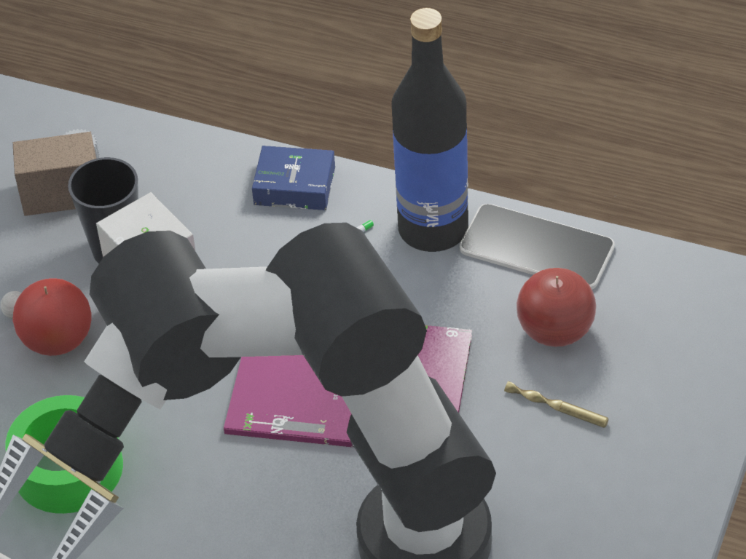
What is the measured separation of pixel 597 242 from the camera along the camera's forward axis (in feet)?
7.800

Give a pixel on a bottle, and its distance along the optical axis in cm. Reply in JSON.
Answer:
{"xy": [430, 144], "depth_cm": 226.6}

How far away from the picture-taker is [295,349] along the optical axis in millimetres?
1833

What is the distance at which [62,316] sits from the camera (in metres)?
2.269

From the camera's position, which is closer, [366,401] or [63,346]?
[366,401]

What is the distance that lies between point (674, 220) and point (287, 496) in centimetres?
140.3

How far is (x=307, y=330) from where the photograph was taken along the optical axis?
1.797 m

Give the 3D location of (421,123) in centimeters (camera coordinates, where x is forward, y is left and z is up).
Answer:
(224.8, -4.9, 15.6)

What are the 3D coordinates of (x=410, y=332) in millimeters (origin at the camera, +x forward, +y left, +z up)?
(1814, -30, -43)

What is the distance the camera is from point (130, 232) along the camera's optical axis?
7.413 feet

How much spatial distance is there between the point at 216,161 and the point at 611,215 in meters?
1.108

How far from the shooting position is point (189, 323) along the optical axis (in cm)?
182.2

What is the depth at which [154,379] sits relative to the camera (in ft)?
6.071

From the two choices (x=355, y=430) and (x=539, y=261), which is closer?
(x=355, y=430)

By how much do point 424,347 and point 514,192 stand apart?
4.050 ft

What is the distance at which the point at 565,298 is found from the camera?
2247 millimetres

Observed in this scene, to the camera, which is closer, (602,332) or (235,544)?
(235,544)

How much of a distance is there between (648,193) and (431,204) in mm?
1210
